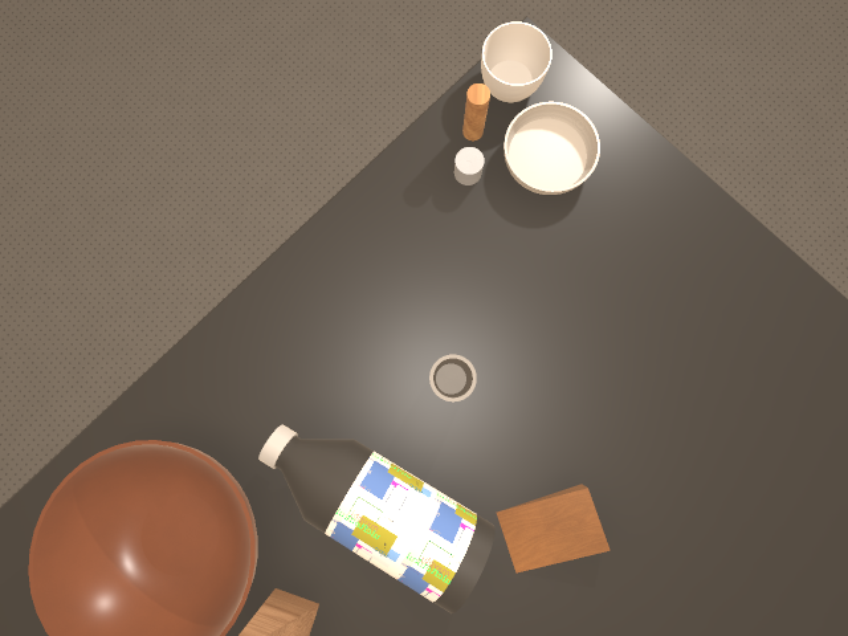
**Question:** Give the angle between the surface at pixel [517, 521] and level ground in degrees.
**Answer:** 13

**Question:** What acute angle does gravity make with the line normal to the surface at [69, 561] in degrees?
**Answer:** 62

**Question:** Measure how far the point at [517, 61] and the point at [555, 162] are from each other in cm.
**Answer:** 10

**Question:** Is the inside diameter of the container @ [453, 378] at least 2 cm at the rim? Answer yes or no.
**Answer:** Yes

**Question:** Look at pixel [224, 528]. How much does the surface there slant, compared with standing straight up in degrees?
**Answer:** 80

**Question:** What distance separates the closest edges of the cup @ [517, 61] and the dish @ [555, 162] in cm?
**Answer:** 1

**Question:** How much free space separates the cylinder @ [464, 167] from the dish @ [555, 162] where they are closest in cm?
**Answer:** 2

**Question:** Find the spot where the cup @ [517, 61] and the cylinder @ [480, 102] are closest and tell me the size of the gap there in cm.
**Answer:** 2

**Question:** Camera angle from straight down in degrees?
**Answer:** 8

